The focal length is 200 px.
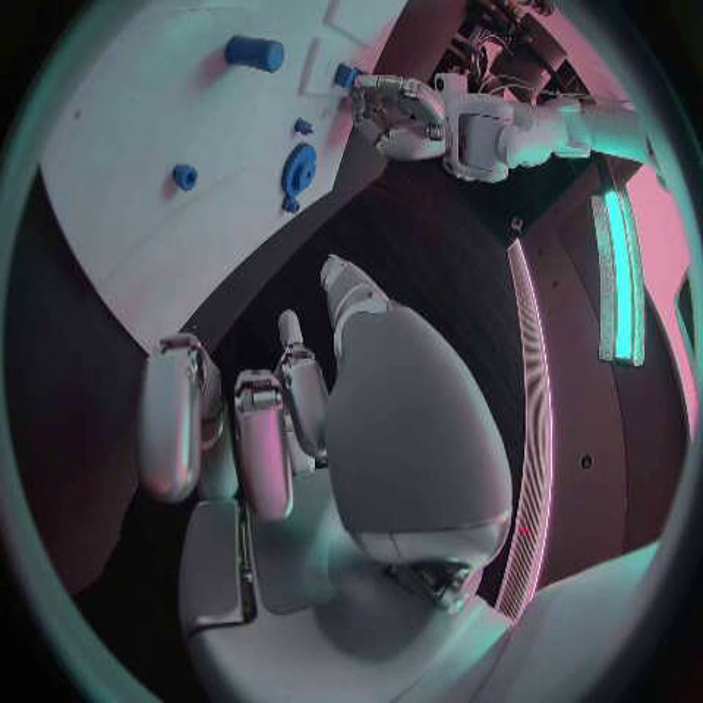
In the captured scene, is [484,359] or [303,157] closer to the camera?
[303,157]

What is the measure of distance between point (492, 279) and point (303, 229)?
1827 millimetres

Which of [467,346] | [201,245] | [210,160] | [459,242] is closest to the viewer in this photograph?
[210,160]

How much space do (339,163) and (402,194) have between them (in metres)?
1.447

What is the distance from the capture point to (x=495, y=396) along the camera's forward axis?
1.023 metres

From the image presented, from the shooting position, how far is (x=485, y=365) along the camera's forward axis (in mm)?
1070

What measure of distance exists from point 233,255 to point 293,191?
105mm

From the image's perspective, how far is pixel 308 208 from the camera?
1.118 feet

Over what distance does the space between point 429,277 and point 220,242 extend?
1.211m

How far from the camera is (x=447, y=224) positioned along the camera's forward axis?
4.940 ft

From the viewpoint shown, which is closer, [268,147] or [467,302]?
[268,147]

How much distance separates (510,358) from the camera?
1194 mm

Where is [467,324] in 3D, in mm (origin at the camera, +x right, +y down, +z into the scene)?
(776, -138, 1132)

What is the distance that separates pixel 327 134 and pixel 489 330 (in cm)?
144.4

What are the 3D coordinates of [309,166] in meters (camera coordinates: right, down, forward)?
(-0.050, -0.194, 0.212)

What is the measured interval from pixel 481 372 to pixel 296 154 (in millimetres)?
1254

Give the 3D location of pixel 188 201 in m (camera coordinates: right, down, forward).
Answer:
(-0.125, -0.094, 0.107)

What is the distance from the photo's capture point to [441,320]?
106.4 cm

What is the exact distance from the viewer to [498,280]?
151.7 cm

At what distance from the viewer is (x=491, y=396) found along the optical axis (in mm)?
1011

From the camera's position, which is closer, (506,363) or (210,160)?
(210,160)

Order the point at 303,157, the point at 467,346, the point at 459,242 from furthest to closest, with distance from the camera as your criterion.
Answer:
the point at 459,242
the point at 467,346
the point at 303,157

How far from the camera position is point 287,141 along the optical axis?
6.65 inches
